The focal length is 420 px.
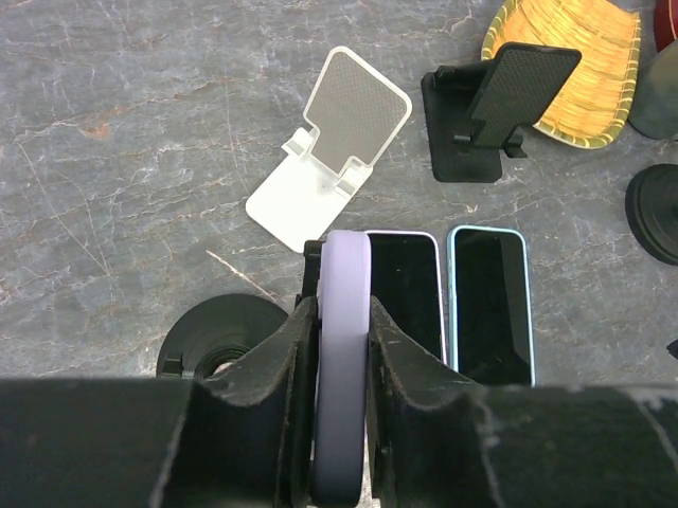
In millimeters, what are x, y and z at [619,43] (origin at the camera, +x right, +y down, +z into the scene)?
(301, -233, 451)

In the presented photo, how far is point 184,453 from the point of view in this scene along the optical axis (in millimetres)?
41

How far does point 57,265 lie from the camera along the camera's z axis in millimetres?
310

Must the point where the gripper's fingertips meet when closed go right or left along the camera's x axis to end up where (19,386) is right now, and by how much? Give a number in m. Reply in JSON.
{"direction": "left", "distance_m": 0.026}

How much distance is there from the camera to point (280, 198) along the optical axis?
34.9 cm

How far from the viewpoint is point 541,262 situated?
399 millimetres

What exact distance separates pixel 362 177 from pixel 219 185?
0.121m

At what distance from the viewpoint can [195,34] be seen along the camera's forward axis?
0.374 m

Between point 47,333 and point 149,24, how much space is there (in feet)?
0.902

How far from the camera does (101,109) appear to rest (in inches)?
13.44

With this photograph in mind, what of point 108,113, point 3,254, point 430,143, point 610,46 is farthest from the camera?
point 610,46

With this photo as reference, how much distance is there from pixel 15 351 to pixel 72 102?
20.0 cm

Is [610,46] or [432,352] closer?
[432,352]

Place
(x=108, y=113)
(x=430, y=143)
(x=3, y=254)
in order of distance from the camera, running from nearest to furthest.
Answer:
1. (x=3, y=254)
2. (x=108, y=113)
3. (x=430, y=143)

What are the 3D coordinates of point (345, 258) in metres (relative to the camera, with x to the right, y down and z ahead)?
(0.000, 0.001, 0.113)

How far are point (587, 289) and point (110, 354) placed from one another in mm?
424

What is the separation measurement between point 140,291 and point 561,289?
0.375 meters

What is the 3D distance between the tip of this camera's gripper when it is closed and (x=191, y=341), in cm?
19.5

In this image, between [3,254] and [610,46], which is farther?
[610,46]

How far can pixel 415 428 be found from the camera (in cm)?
5.7

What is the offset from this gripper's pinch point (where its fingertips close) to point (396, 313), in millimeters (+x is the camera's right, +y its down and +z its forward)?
(44, 30, 196)

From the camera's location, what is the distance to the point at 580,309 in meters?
0.397

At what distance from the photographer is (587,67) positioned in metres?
0.450

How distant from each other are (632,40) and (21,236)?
61.5 cm

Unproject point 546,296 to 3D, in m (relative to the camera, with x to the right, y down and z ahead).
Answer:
(0.191, 0.039, 0.392)

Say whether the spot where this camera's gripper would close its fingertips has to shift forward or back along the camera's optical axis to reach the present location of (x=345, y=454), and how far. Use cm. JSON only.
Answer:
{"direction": "back", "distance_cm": 4.9}
